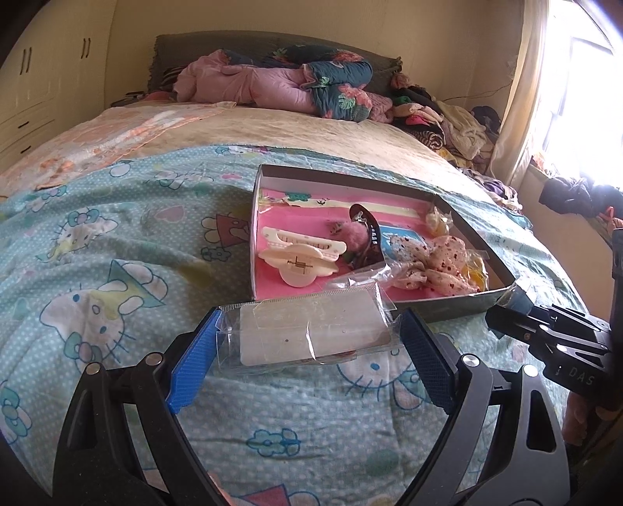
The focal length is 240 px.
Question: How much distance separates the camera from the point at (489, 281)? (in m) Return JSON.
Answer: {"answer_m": 0.254}

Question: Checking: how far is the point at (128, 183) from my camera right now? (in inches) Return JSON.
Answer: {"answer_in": 10.1}

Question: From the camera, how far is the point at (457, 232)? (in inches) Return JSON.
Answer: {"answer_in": 12.9}

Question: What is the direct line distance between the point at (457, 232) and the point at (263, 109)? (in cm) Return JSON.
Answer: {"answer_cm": 102.5}

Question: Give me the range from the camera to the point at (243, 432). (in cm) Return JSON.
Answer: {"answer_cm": 10.3}

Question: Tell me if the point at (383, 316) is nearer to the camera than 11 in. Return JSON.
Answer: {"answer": true}

